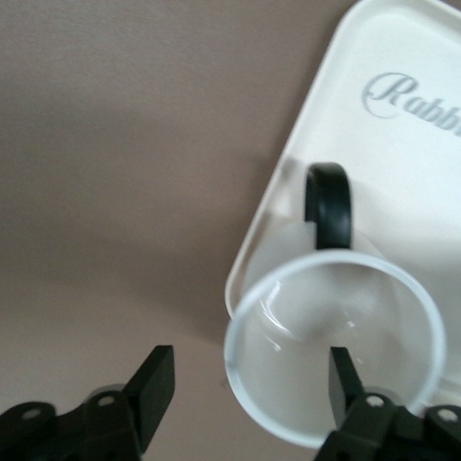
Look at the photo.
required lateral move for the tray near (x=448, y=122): Right
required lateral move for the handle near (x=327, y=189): Right
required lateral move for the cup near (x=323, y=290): Right
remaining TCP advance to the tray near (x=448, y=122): 7 cm
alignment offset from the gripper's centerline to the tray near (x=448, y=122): Right: 11 cm / up: 12 cm
